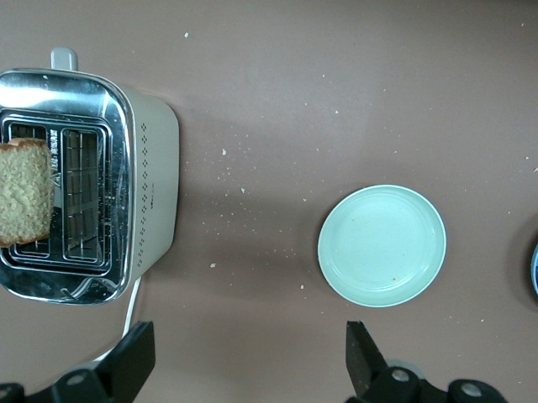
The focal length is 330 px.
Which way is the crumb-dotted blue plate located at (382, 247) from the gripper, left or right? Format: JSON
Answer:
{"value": "right"}
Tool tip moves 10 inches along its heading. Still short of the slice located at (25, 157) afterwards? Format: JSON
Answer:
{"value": false}
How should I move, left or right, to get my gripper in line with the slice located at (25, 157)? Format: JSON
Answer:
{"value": "left"}
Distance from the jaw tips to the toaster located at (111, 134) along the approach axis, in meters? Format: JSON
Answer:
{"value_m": 0.169}
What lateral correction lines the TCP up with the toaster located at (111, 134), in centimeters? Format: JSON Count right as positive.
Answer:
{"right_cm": -15.0}
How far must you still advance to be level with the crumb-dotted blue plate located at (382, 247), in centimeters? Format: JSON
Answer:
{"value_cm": 35.9}
